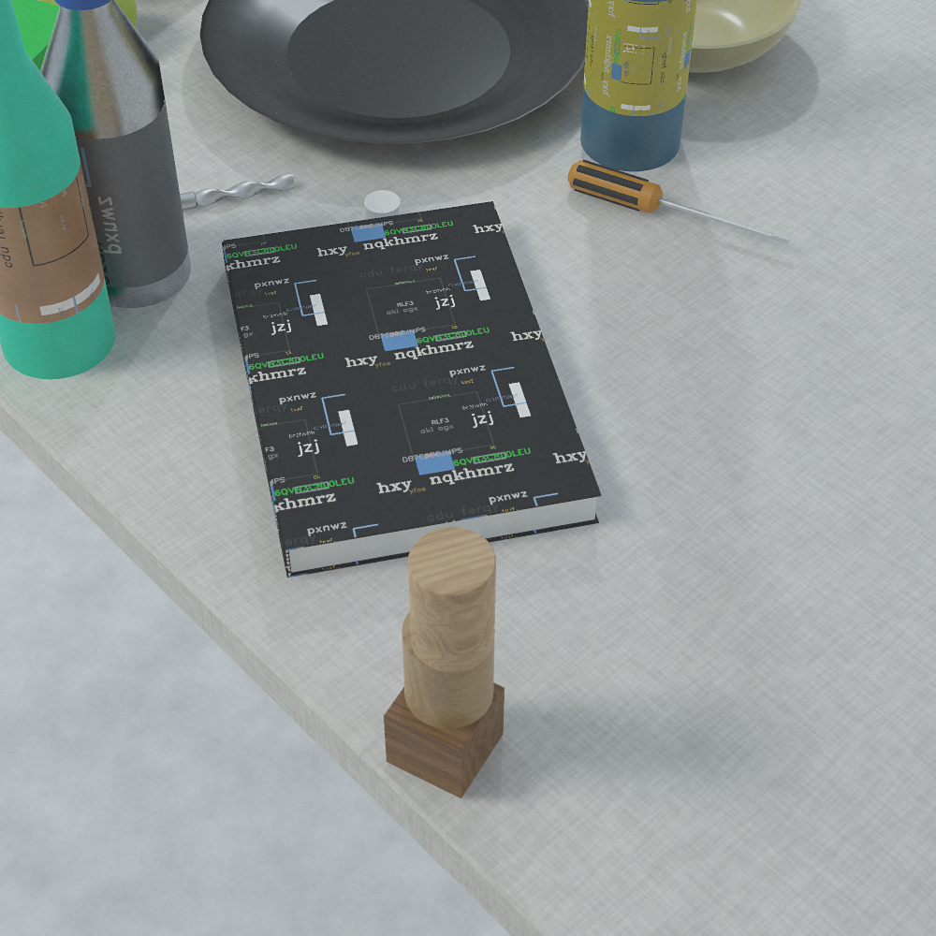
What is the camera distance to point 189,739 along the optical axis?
1.672 metres

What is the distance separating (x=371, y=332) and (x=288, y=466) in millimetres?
100

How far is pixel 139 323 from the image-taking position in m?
0.931

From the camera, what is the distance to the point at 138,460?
86.5cm

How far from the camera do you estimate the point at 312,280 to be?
0.923m

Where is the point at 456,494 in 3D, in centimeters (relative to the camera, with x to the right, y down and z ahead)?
(-0.6, 1.3, 82.2)

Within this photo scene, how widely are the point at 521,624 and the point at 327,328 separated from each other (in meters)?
0.202

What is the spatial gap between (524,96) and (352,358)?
9.71 inches

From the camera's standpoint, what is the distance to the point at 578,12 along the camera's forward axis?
108.9cm

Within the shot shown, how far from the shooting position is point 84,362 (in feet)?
2.960

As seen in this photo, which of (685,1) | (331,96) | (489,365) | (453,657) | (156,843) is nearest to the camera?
(453,657)

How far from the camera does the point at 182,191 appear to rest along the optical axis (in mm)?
1005

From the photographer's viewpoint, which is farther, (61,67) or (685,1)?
(685,1)

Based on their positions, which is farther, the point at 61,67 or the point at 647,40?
the point at 647,40

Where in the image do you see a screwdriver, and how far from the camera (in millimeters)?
(638, 194), 982 millimeters

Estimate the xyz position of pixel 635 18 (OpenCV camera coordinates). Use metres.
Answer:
(0.091, -0.245, 0.940)

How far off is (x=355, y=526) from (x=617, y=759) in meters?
0.165

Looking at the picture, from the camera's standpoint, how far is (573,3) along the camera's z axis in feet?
3.597
